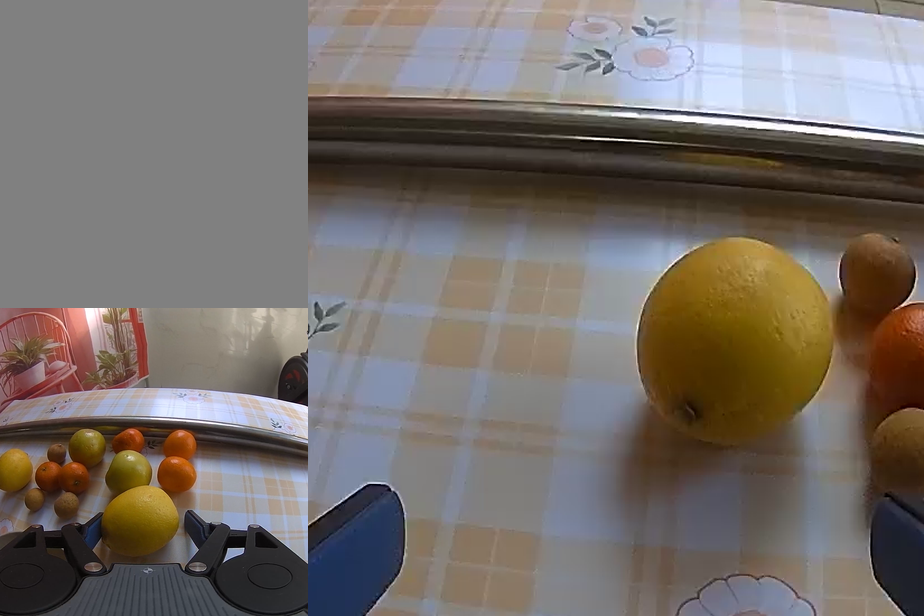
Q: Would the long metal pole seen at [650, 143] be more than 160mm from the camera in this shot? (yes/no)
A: Yes
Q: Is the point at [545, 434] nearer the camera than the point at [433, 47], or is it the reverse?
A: That would be the point at [545, 434].
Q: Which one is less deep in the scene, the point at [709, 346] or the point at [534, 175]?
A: The point at [709, 346] is closer.
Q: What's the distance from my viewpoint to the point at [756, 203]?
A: It's 320mm away.
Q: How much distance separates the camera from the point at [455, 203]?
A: Its depth is about 319mm.
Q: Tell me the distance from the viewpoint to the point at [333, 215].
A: That's 315mm.
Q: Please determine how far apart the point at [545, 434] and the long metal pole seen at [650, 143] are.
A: ~121mm
